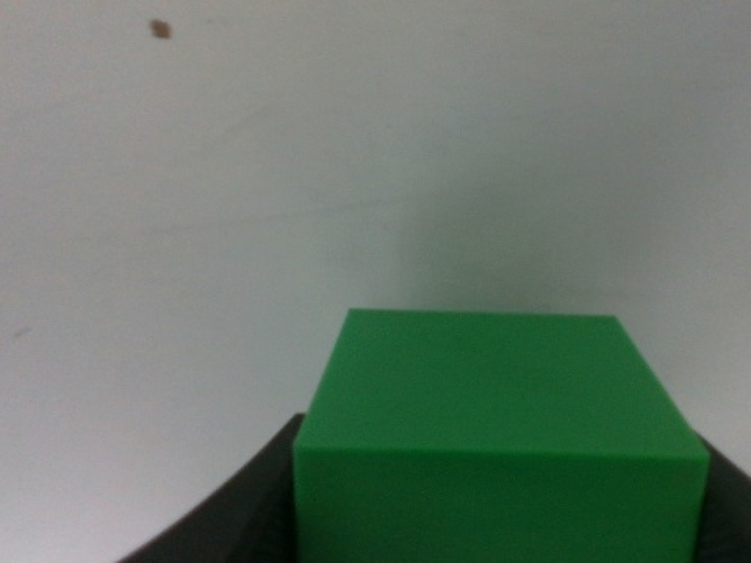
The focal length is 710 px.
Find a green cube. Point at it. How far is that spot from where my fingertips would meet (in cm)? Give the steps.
Where the fingertips would meet: at (482, 469), depth ≈ 11.9 cm
Green cube: at (499, 446), depth ≈ 9.5 cm
Forward = object depth - fingertip depth = 9.5 - 11.9 = -2.4 cm
Right of the fingertips ≈ 0.1 cm
Down from the fingertips ≈ -0.9 cm
Distance = √(forward² + right² + down²) = √((-2.4)² + 0.1² + (-0.9)²) = 2.6 cm
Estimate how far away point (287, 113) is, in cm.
14.9
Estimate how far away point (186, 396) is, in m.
0.168
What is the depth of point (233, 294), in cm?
16.1
